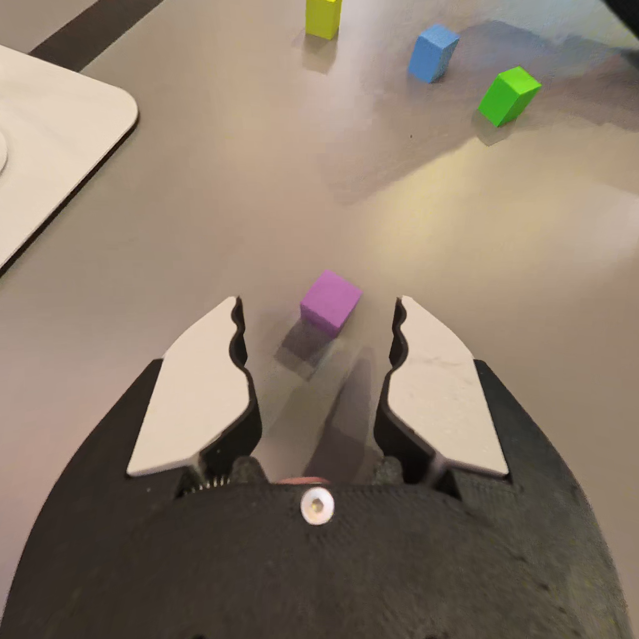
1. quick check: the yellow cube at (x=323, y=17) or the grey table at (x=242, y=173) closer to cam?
Going with the grey table.
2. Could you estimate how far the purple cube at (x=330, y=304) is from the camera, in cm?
Roughly 14.0 cm.
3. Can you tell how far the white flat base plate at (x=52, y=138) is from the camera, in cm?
18.8 cm.
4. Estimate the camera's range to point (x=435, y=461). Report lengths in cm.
6.0 cm from the camera.
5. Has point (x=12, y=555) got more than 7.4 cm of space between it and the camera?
yes
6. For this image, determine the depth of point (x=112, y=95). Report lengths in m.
I'd say 0.205 m.
